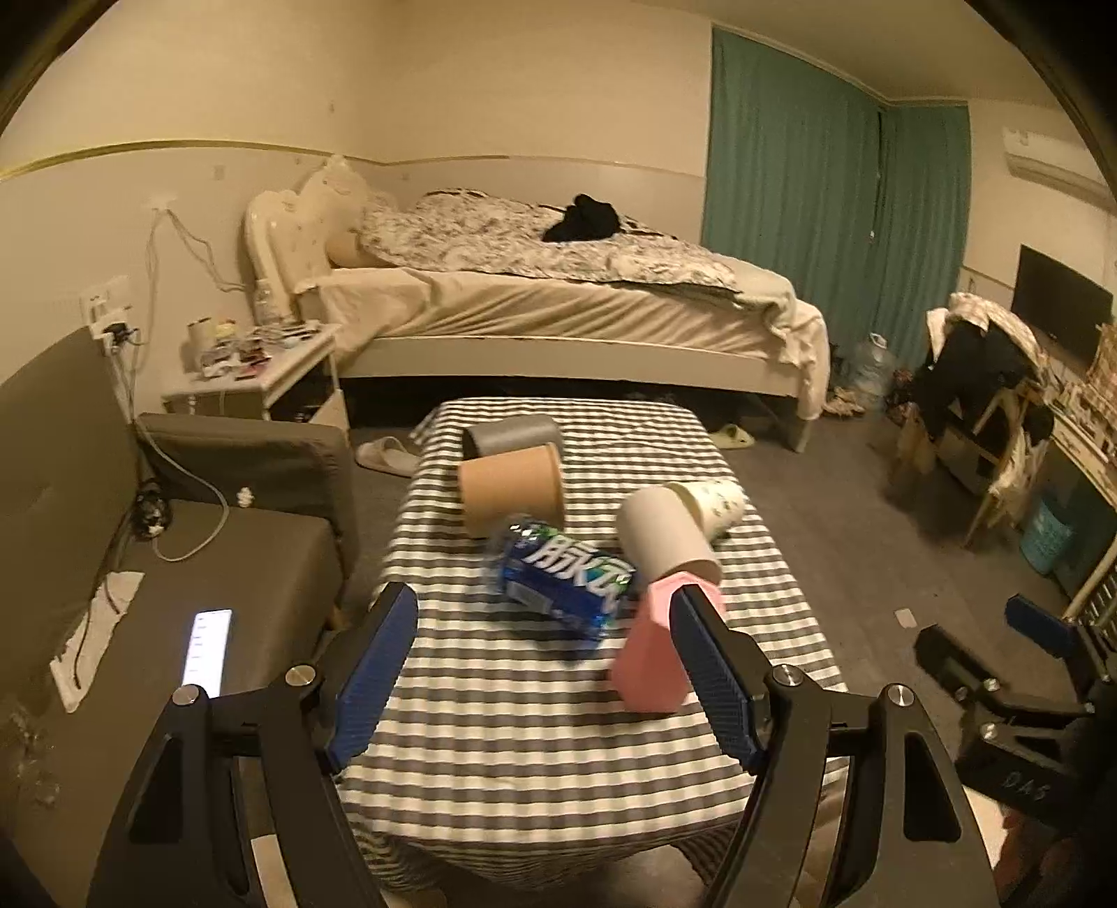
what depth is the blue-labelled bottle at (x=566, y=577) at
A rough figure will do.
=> 30 centimeters
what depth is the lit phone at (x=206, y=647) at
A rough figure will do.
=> 45 centimeters
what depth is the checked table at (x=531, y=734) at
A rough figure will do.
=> 26 centimeters
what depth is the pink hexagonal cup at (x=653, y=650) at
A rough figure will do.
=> 24 centimeters
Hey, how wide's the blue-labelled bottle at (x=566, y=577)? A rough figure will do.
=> 6 centimeters
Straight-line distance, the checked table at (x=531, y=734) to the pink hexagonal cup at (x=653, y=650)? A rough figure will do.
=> 10 centimeters
